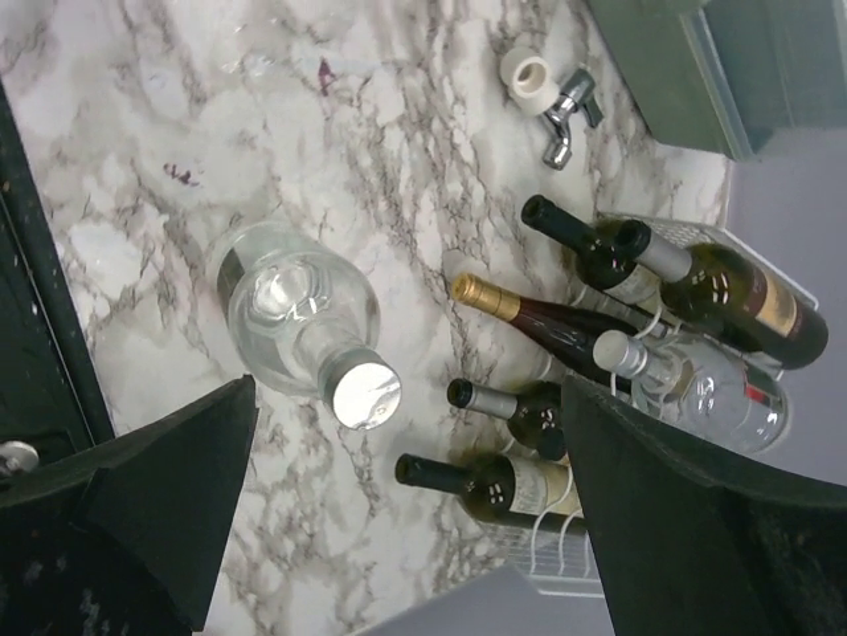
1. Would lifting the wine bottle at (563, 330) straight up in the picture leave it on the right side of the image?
Yes
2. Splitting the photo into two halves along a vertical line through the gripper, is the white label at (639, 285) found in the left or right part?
Right
